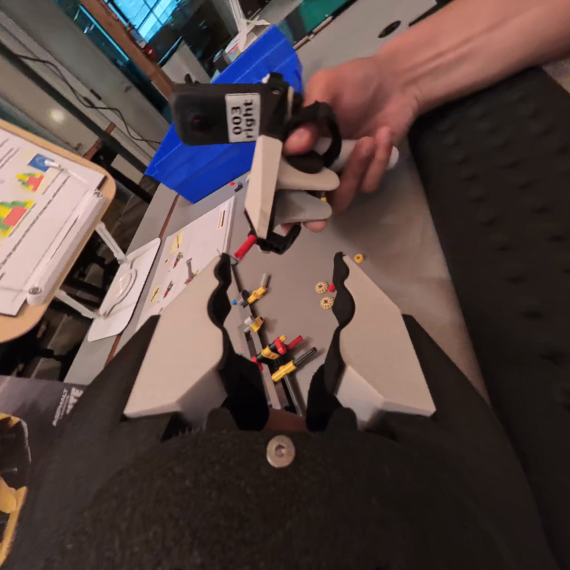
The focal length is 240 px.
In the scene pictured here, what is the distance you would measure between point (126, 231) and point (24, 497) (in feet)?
11.536

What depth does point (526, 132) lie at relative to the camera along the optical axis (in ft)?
0.560

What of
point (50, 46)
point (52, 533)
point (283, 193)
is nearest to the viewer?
point (52, 533)

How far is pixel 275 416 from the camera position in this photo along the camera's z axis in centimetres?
17.5

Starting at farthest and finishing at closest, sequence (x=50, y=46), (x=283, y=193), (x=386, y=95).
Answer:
1. (x=50, y=46)
2. (x=386, y=95)
3. (x=283, y=193)

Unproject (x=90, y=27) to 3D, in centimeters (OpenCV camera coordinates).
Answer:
(-317.3, -420.5, 390.5)

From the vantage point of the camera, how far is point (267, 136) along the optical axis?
0.144m

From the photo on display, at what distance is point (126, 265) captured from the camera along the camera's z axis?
22.36 inches

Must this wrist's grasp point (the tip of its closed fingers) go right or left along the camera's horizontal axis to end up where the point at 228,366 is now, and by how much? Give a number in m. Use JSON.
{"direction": "left", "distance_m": 0.017}

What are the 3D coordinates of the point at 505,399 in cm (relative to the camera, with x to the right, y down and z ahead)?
(11.2, 5.8, 12.1)

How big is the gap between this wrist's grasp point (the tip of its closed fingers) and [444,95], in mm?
212

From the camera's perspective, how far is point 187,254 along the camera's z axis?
421 mm

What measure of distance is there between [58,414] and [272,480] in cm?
45.7

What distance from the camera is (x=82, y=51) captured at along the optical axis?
3836 mm

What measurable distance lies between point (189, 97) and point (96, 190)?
0.334 m

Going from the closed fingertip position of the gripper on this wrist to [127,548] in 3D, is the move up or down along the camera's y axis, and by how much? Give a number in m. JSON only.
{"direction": "down", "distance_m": 0.056}

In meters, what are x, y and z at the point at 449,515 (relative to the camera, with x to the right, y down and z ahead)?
(0.029, 0.040, 0.042)

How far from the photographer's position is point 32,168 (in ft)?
1.290

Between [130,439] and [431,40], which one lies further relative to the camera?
[431,40]

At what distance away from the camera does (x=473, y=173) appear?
0.585 feet

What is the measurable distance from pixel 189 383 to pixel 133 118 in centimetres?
591.1

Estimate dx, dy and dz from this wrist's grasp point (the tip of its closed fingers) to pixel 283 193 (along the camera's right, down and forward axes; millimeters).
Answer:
(-1, -53, 24)

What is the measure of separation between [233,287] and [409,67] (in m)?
0.271

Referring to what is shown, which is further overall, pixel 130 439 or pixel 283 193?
pixel 283 193

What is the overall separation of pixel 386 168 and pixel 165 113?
241.83 inches

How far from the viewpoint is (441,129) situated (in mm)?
213

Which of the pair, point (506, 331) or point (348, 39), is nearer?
point (506, 331)
